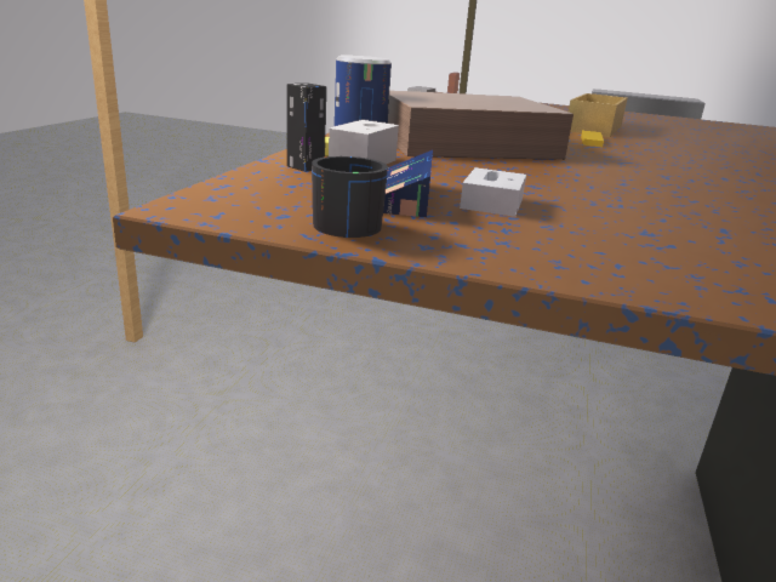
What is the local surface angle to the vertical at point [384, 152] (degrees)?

~0 degrees

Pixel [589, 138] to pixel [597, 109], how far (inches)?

~4.7 in

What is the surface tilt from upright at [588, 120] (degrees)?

~0 degrees

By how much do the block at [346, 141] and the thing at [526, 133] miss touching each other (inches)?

~1.2 in

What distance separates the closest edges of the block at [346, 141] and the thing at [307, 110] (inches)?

~0.6 in

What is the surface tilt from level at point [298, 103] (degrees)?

~90 degrees

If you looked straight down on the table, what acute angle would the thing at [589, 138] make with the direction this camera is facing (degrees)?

~13 degrees

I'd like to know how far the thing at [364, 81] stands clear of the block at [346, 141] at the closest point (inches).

~2.1 in

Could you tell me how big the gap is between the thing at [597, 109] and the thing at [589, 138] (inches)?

~1.1 in

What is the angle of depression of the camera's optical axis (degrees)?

~24 degrees

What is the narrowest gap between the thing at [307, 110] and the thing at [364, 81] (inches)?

~5.3 in

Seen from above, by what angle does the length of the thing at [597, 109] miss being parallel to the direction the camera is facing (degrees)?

~24 degrees

